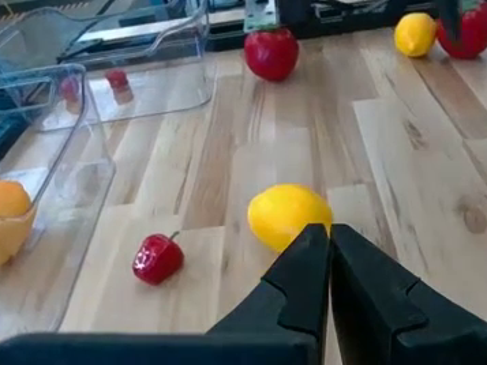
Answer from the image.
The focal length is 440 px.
Can you tell how far the red toy fruit at x=158, y=260 is from the camera? No need to be exact. Write numbers in words.
=> Thirty-two centimetres.
check: width of the red toy fruit at x=158, y=260 < 2 centimetres? Write 1 for yes and 0 for no.
=> 0
Could a parallel gripper set to 3 centimetres close around the glossy red tomato at x=270, y=44? Write 1 for yes and 0 for no.
=> 0
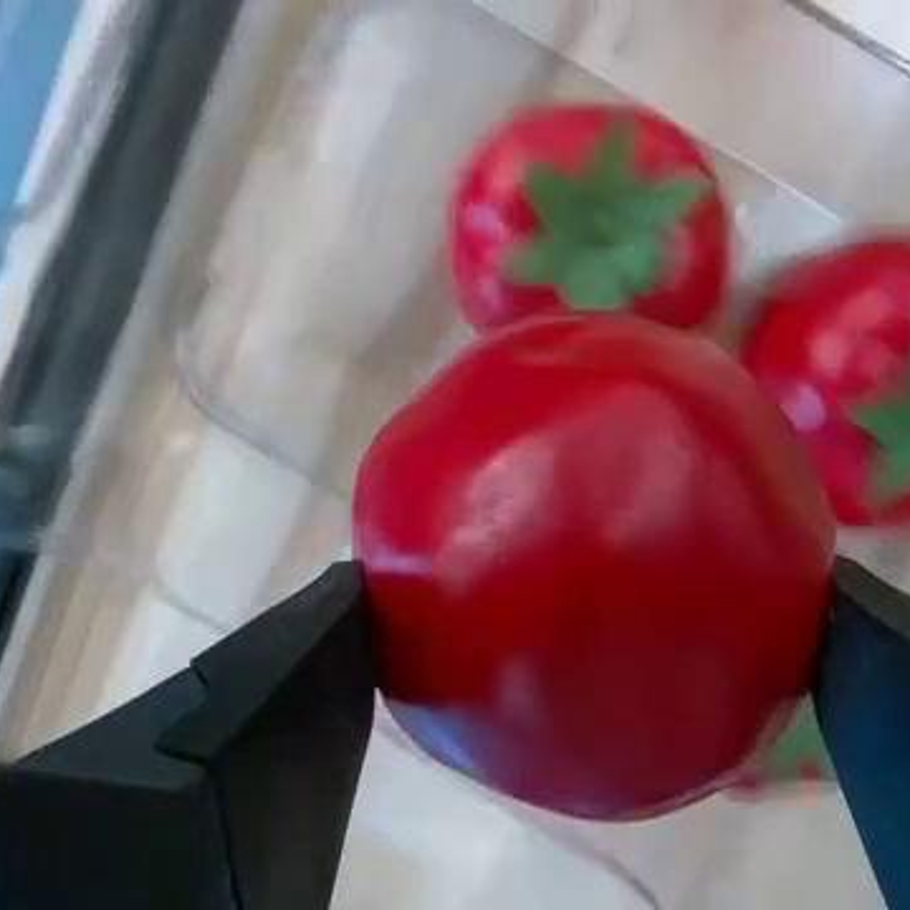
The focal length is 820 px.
Can you tell how far the red tomato at x=595, y=519 is from the camera? No need to be exact. Write numbers in words.
=> Nine centimetres.
check: width of the red tomato at x=595, y=519 < 10 centimetres? Write 1 for yes and 0 for no.
=> 1
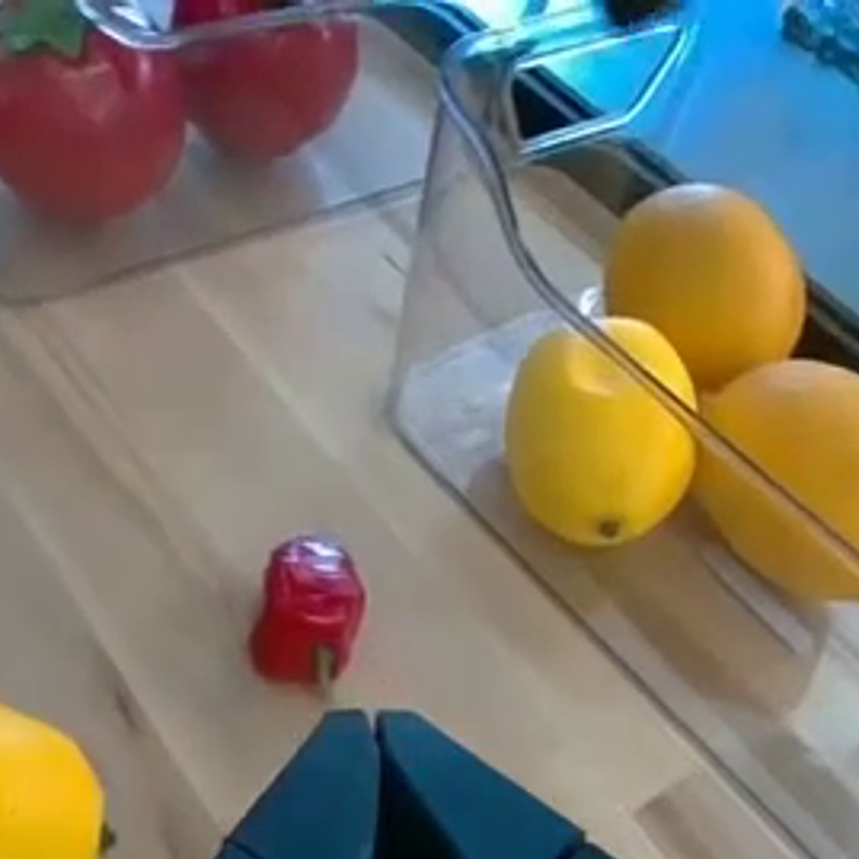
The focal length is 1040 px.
Can you tell how far the red tomato at x=75, y=110 is from the camera? No need to be exact. Write numbers in words.
=> Thirty centimetres.
check: width of the small red pepper at x=304, y=637 < 6 centimetres? Write 1 for yes and 0 for no.
=> 1
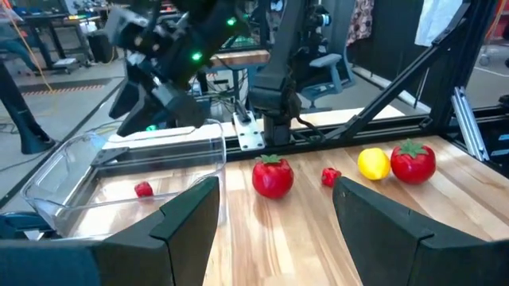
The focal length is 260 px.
Can you tell how far the red toy fruit at x=273, y=171 is from the camera? No need to be exact. Write numbers in words.
=> Forty centimetres.
